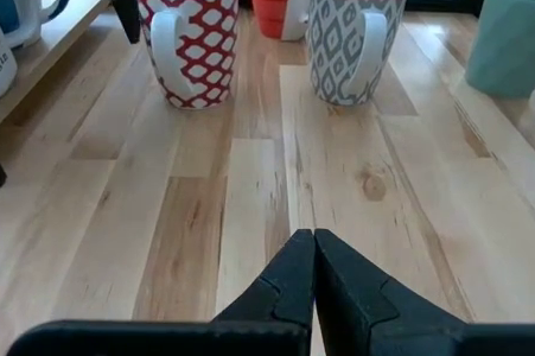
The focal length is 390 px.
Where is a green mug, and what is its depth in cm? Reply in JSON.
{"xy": [533, 29], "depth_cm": 34.9}
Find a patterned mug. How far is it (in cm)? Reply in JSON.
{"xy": [354, 10], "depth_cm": 30.5}
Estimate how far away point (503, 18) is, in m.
0.360
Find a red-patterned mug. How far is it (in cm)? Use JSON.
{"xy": [188, 18], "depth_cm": 28.7}
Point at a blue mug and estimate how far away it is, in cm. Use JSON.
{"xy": [21, 14], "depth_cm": 30.5}
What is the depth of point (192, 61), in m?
0.311
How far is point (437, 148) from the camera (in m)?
0.329
